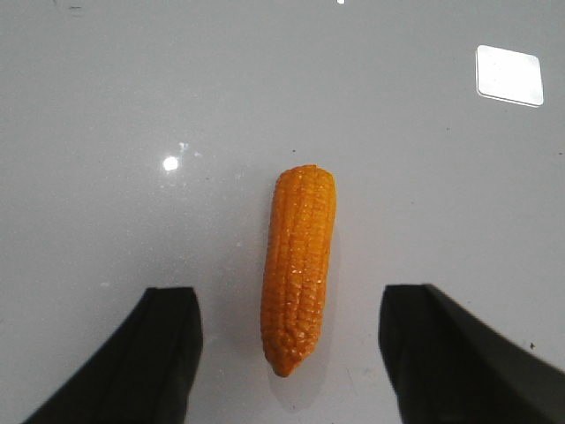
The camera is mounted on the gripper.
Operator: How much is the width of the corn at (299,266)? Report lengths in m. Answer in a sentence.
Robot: Edge to edge, the corn at (299,266) spans 0.039 m.
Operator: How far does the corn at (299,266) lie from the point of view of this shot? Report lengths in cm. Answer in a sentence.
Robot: The z-distance from the camera to the corn at (299,266) is 26.1 cm.
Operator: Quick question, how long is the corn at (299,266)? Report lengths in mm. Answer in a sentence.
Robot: The length of the corn at (299,266) is about 135 mm.
